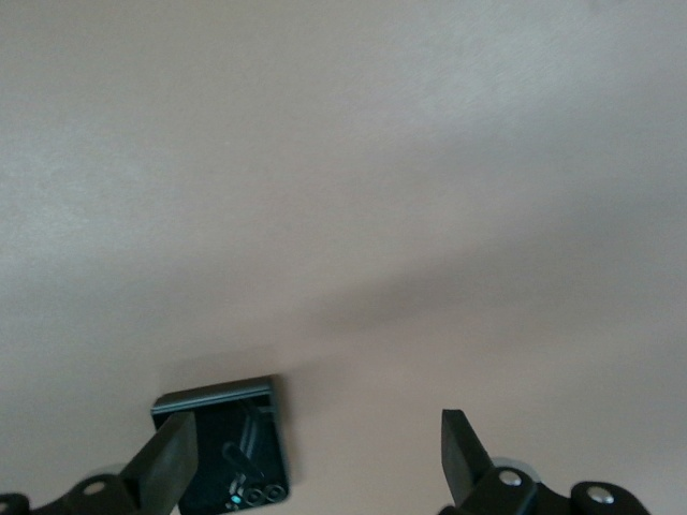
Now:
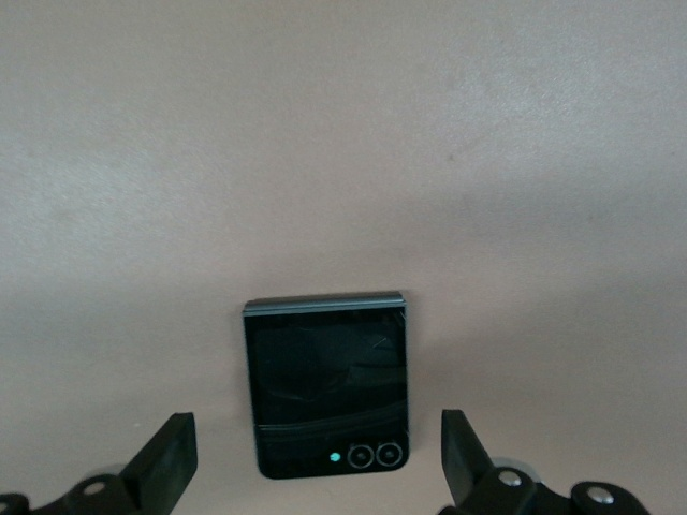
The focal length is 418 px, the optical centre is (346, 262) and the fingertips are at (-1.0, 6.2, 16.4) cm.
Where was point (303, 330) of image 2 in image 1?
[199, 417]
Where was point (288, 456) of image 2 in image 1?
[201, 503]
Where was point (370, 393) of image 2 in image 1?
[255, 453]
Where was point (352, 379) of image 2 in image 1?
[240, 445]
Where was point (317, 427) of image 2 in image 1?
[219, 480]
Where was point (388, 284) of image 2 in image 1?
[263, 370]
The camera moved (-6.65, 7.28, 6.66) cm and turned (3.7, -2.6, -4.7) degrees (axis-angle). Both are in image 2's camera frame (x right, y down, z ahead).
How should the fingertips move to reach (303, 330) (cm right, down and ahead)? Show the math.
Same point in image 1: (199, 417)
Lens distortion: small
Without the rotation = (199, 417) rotated by (-3.7, 2.6, 4.7) degrees = (203, 434)
Shift in y = 434 - 330 = 104 px
Pixels from centre = 434 - 262 = 172 px
Depth = (focal length * move down - pixels from centre * move ahead) / shift = (418 * 7.28 - 172 * 6.66) / 104 = (3043.04 - 1145.52) / 104 = 1897.52 / 104 = 18.2 cm
Right of the camera = (x - centre x) * depth / focal length = (303 - 346) * 18.2 / 418 = -1.9 cm
Down from the camera = (y - centre y) * depth / focal length = (330 - 262) * 18.2 / 418 = 3.0 cm
Offset = (right, down, depth) - fingertips = (-1.9, 3.0, 18.2) - (-1.0, 6.2, 16.4) = (-0.9, -3.2, 1.8) cm
Is that point where the fingertips would close? no
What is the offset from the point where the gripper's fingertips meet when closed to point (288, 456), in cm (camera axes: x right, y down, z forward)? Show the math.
Same point in image 1: (201, 503)
Lens distortion: small
Without the rotation = (201, 503) rotated by (-3.7, 2.6, 4.7) degrees = (196, 524)
Shift in x = 196 - 288 = -92 px
Pixels from centre = 196 - 346 = -150 px
Depth = (focal length * move right - pixels from centre * move ahead) / shift = (418 * (-6.65) - (-150) * 6.66) / (-92) = (-2779.7 - (-999)) / (-92) = -1780.7 / (-92) = 19.4 cm
Right of the camera = (x - centre x) * depth / focal length = (288 - 346) * 19.4 / 418 = -2.7 cm
Down from the camera = (y - centre y) * depth / focal length = (456 - 262) * 19.4 / 418 = 9.0 cm
Offset = (right, down, depth) - fingertips = (-2.7, 9.0, 19.4) - (-1.0, 6.2, 16.4) = (-1.7, 2.8, 3.0) cm
Is that point where the fingertips would close? no
